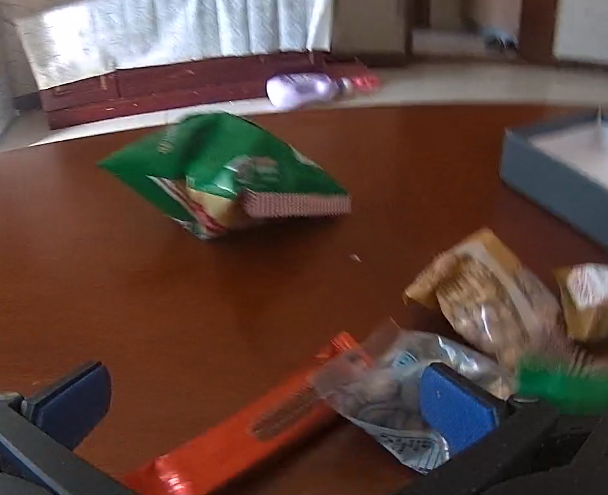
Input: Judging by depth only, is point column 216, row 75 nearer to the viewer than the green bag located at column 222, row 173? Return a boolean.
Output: False
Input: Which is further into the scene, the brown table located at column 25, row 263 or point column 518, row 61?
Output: Point column 518, row 61.
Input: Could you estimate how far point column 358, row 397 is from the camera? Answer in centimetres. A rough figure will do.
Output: 19 cm.
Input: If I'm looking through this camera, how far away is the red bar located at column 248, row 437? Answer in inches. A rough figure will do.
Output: 7 in.
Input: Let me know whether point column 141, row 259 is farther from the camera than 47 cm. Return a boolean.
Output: False
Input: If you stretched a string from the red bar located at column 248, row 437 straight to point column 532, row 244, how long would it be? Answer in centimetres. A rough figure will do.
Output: 23 cm.
